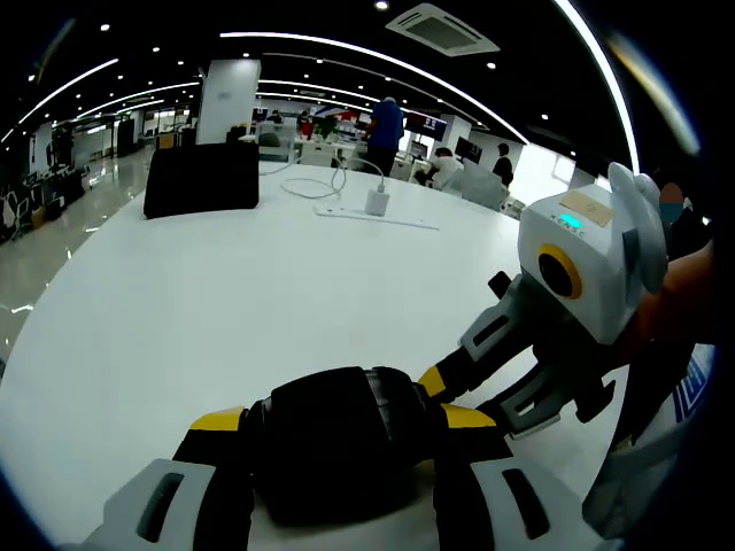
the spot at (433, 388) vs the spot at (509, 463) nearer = The spot at (509, 463).
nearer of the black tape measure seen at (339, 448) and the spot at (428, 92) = The black tape measure seen at (339, 448).
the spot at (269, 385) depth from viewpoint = 15.8 centimeters.
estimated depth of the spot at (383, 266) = 33.1 centimeters.
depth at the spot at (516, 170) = 455.7 centimeters.
